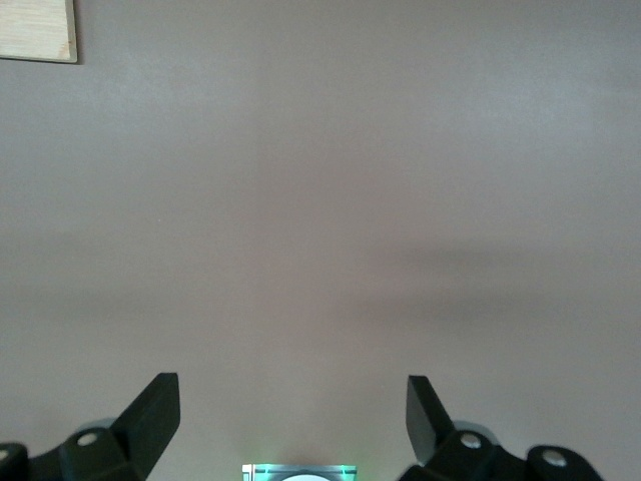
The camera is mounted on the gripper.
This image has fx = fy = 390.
the depth at the spot at column 174, row 443? I need it in cm. Round it.
65 centimetres

Given the spot at column 373, row 464 and the spot at column 284, row 133, return the one farther from the camera.
the spot at column 373, row 464

Looking at this photo, what's the depth of the spot at column 418, row 217? I need it in cm. Round it.
57 centimetres

Give the depth of the spot at column 71, row 343 relative to the camera. I need it in cm. Round it.
60 centimetres

